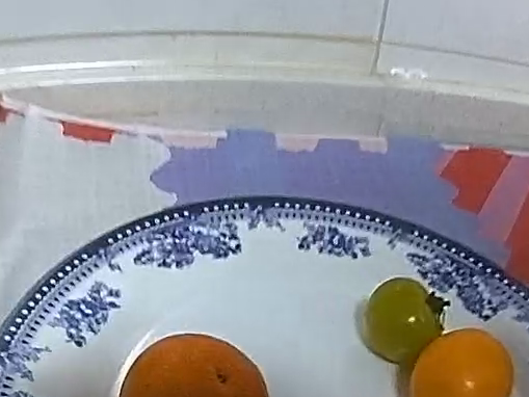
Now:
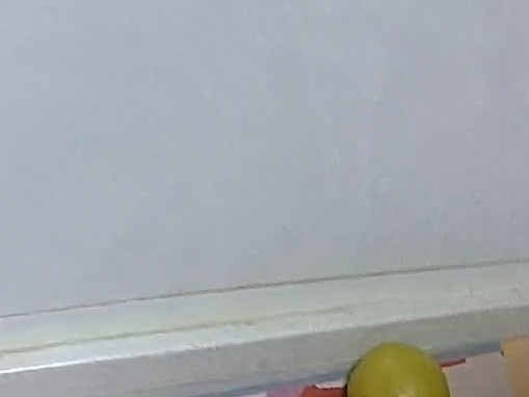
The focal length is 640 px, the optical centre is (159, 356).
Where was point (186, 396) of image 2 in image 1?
out of view
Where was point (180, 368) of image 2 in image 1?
out of view
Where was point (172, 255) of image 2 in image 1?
out of view
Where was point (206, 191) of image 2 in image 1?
out of view
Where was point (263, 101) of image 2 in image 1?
out of view
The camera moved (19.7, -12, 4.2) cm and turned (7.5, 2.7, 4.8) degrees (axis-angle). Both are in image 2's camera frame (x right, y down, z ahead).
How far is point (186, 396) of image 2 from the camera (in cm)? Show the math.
In image 1: out of view, so can't triangulate
Estimated depth ≈ 30.6 cm
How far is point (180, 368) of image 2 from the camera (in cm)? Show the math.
In image 1: out of view, so can't triangulate
Estimated depth ≈ 29.7 cm
